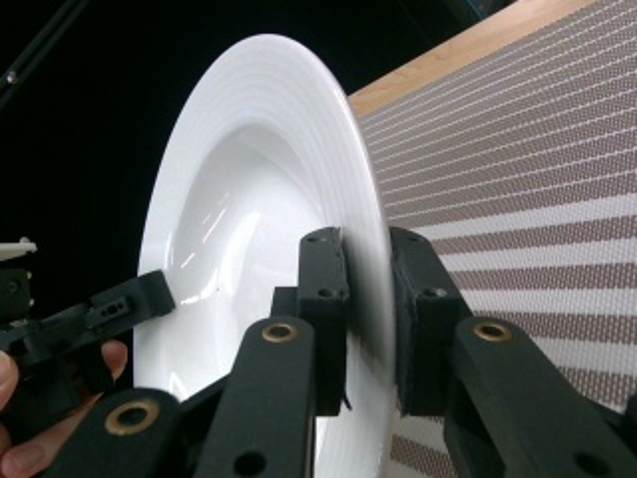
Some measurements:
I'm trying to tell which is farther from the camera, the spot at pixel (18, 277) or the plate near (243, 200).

The spot at pixel (18, 277)

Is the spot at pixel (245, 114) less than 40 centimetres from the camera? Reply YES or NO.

YES

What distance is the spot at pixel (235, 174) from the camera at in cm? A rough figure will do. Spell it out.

Twenty centimetres

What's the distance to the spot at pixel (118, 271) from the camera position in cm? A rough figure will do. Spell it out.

One hundred twenty-one centimetres

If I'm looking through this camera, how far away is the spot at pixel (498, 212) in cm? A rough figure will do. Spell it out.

Twenty-four centimetres

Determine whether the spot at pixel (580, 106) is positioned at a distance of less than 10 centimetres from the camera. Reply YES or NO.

NO

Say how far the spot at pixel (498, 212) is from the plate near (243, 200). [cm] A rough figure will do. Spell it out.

Fourteen centimetres

